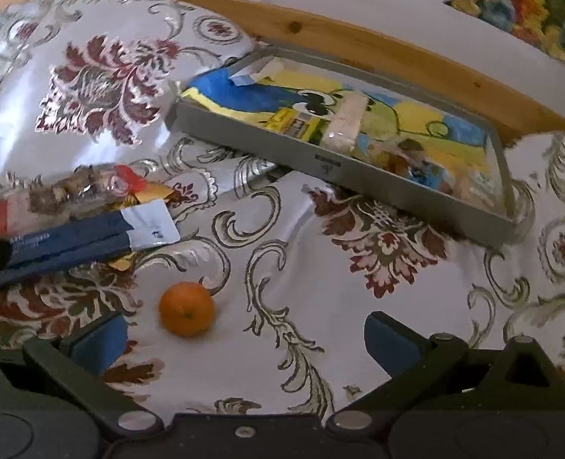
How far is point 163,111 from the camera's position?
0.379 meters

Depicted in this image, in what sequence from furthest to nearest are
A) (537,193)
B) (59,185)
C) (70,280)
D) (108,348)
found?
(537,193) > (59,185) > (70,280) > (108,348)

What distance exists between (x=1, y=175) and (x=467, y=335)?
16.94 inches

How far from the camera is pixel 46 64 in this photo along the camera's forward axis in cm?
31.9

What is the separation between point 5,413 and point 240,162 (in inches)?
12.20

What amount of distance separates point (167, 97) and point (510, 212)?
0.377 meters

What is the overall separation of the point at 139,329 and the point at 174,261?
59mm

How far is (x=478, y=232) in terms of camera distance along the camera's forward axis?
0.297 metres

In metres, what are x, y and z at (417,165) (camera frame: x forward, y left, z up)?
(0.313, -0.122, 0.057)

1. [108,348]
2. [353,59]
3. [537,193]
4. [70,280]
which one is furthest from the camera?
[353,59]

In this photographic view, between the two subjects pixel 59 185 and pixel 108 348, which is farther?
pixel 59 185

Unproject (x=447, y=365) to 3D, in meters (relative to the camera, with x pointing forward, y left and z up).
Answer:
(0.075, -0.039, -0.031)

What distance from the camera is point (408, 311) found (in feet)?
0.843

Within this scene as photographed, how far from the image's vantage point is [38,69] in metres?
0.310

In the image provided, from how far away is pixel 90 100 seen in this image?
0.342 meters

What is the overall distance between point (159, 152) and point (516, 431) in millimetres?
381

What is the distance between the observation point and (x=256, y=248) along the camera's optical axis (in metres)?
0.278

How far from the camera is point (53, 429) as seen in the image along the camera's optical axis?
0.046 m

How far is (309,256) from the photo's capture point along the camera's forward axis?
0.283 m

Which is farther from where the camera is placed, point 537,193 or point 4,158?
point 537,193

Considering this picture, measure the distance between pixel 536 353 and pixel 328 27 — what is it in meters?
0.517

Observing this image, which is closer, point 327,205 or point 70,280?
point 70,280

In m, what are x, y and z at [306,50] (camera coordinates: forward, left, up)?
(0.503, -0.040, 0.266)
